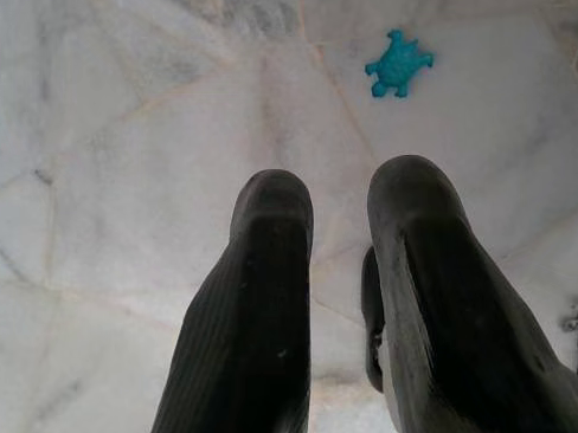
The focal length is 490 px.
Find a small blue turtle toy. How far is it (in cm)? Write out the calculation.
Location: (398, 63)
Edges: (372, 94), (418, 40)
Size in the image = √((418 − 372)² + (94 − 40)²) = 71 px
Actual size ≈ 9.6 cm
Depth = focal length × actual size / size in the image = 490 × 9.6 / 71 = 66.3 cm
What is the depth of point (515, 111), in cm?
64.5
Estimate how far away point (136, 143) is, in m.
0.696
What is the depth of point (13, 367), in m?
0.703
